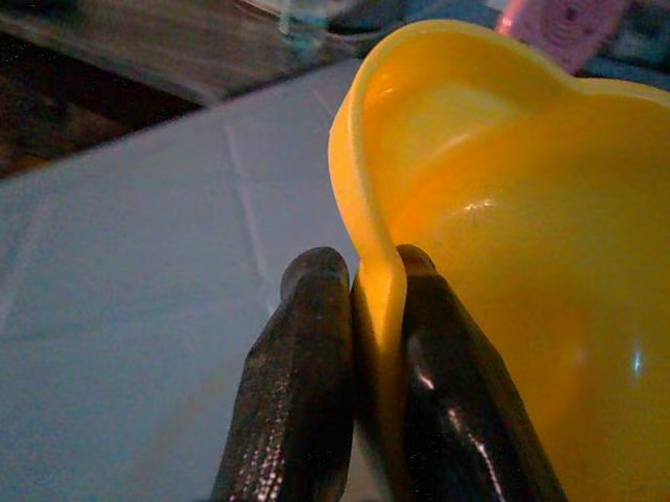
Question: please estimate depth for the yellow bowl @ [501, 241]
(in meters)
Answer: about 0.135 m

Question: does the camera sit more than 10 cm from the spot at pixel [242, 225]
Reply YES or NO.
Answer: YES

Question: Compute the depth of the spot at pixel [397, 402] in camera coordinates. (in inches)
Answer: about 2.6 in

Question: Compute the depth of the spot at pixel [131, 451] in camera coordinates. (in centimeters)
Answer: about 12.5 cm

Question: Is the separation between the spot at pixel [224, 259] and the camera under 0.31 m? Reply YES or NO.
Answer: YES

